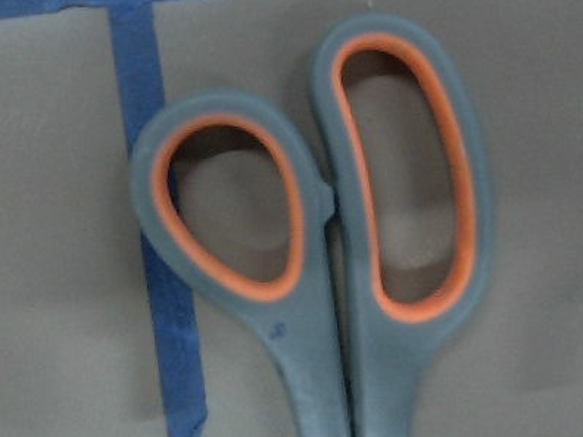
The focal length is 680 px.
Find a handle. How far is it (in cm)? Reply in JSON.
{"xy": [393, 334], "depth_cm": 15.6}
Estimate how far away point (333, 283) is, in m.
0.160
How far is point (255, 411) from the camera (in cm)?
16.3
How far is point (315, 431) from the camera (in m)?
0.157
